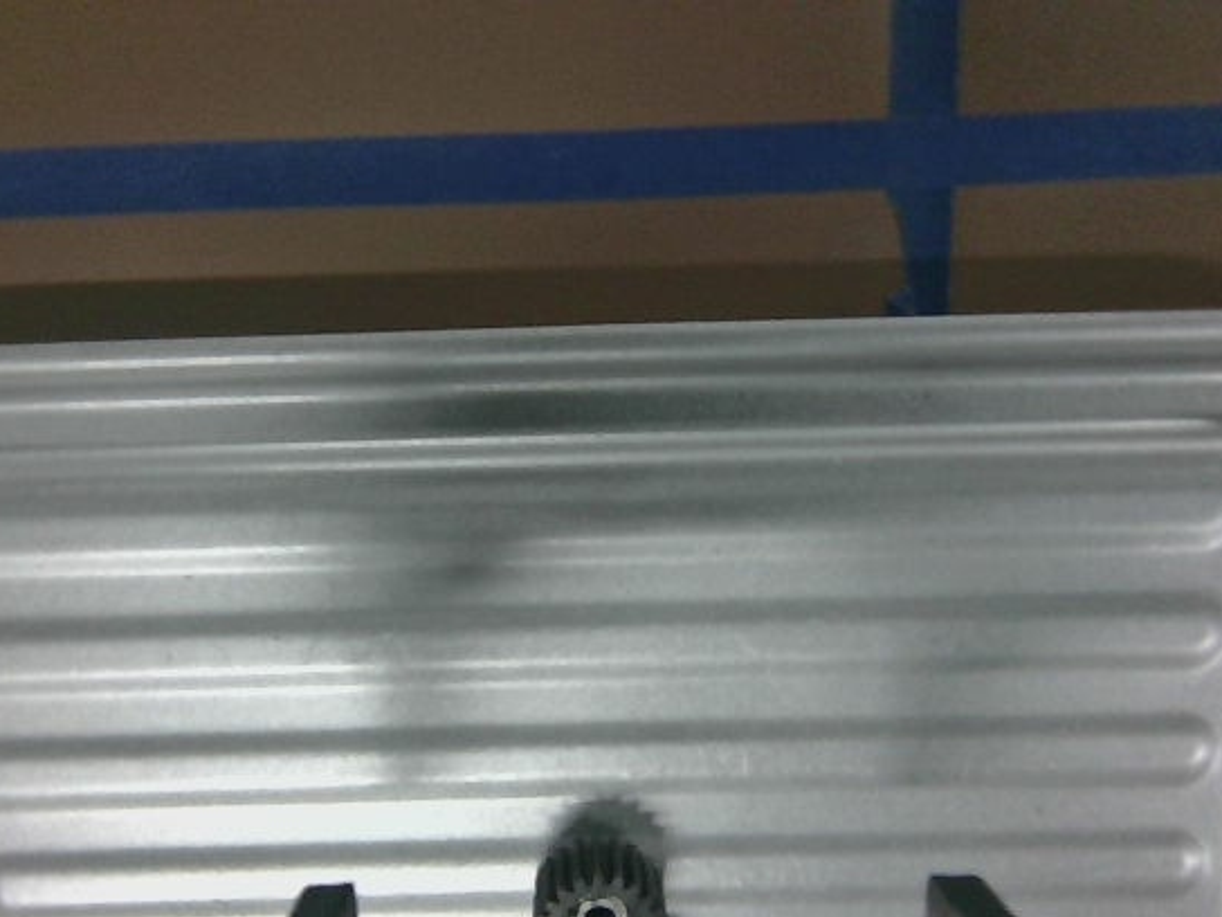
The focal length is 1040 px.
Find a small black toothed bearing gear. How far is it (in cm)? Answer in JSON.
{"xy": [596, 888], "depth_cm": 16.3}
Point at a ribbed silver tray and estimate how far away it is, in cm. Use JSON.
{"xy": [223, 623], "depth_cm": 16.8}
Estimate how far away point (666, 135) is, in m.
0.155
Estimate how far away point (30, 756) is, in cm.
17.2
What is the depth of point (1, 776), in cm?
17.3
